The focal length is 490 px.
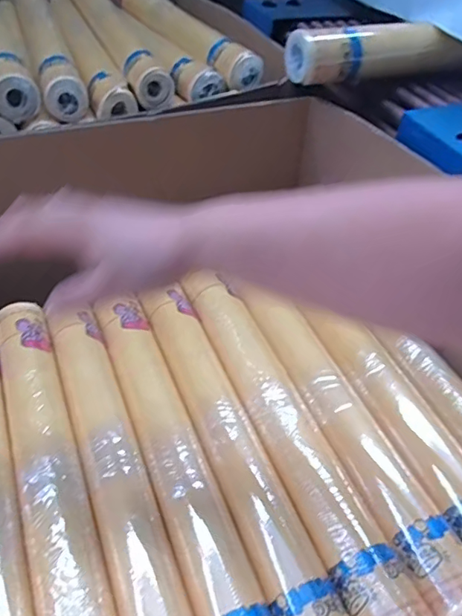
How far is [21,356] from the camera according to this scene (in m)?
0.567

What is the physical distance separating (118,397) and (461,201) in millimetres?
390

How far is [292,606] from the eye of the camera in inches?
15.27

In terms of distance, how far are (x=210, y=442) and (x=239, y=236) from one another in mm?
252

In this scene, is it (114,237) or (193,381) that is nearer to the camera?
(114,237)

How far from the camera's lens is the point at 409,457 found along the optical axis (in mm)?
503

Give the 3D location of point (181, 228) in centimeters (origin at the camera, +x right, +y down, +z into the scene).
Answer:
(-3.5, -5.3, 34.1)

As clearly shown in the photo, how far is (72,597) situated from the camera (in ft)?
1.225

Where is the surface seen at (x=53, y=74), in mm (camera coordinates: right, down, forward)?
(-265, -343, 745)

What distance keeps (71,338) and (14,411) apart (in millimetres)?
113

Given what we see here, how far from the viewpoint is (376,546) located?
16.73 inches

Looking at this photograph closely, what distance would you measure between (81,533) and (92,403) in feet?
0.487

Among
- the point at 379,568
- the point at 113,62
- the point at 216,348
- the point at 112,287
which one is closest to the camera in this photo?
the point at 112,287

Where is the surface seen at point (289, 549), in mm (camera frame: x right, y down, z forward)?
(52, 219, 430)

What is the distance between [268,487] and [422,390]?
21.7cm

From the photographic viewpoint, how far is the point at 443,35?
0.689m

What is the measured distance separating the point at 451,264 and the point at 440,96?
0.461m

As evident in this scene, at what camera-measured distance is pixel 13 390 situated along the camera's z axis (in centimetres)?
53.2

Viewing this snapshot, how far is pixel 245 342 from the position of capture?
1.978 feet

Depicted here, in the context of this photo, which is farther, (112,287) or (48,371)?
(48,371)

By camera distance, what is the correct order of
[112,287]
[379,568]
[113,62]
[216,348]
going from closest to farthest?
[112,287], [379,568], [216,348], [113,62]

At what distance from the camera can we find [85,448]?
490mm

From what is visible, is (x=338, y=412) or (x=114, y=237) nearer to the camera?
(x=114, y=237)
